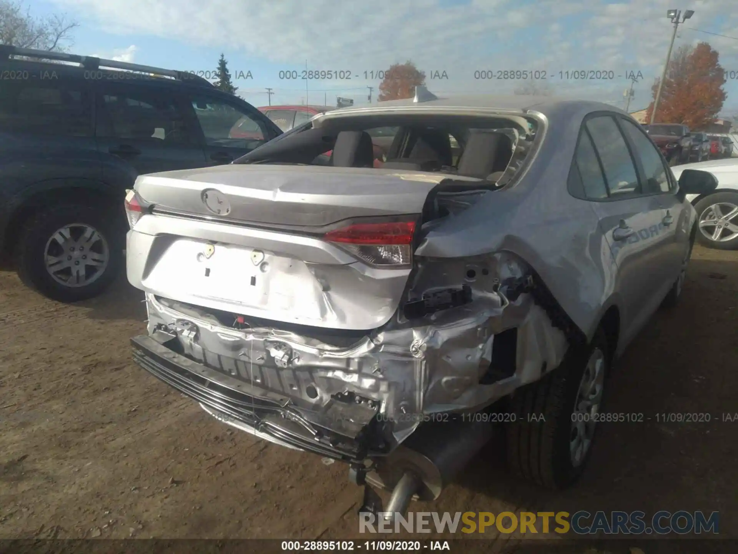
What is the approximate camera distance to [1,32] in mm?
25953

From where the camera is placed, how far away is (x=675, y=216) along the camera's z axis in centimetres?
367

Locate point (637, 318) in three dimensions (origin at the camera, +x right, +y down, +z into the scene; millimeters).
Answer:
(1579, 245, 3203)

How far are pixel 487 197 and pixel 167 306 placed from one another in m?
1.48

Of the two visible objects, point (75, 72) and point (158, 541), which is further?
point (75, 72)

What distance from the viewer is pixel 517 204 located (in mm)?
2018

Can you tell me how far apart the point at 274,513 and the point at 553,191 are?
182 cm

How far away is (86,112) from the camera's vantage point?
16.1ft

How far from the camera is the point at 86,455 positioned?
2762 millimetres

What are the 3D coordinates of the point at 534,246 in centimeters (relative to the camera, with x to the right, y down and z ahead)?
(59, -11, 194)

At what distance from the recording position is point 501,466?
2.73 meters

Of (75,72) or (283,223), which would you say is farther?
(75,72)

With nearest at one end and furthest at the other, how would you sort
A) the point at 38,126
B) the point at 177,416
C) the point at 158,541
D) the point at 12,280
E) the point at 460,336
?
the point at 460,336 → the point at 158,541 → the point at 177,416 → the point at 38,126 → the point at 12,280

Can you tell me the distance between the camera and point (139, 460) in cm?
273

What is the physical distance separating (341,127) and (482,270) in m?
2.00

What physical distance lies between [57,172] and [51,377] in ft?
6.11

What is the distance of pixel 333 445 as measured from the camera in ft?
5.84

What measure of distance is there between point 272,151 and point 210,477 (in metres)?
1.85

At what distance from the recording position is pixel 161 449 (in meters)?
2.81

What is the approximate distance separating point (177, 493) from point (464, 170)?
2021 millimetres

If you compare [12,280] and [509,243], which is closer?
[509,243]

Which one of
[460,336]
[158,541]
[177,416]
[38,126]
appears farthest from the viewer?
[38,126]

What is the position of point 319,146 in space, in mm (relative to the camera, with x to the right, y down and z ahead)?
(-316, -842, 3520)
